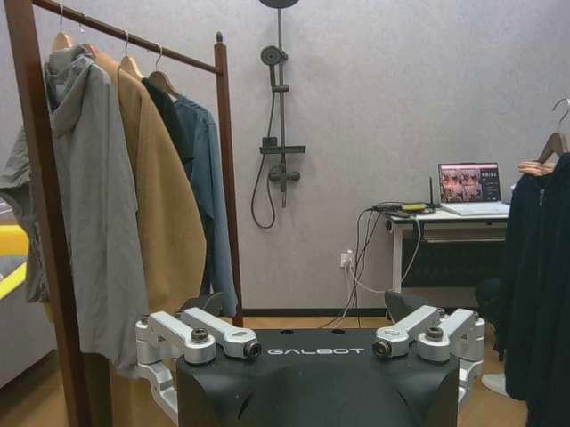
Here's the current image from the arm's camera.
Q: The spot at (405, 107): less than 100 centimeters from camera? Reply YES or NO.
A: NO
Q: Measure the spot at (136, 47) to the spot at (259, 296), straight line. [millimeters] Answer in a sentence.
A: The distance separating the spot at (136, 47) and the spot at (259, 296) is roughly 1739 millimeters.
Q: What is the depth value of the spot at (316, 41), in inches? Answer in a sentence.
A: The camera is separated from the spot at (316, 41) by 81.6 inches.
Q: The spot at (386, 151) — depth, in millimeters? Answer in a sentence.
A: From where the picture was taken, the spot at (386, 151) is about 2142 millimeters away.
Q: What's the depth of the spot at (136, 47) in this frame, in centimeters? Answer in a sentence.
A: Looking through the camera, the spot at (136, 47) is about 211.4 centimeters away.
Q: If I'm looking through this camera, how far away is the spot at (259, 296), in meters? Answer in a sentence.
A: The spot at (259, 296) appears at a camera distance of 2.339 meters.
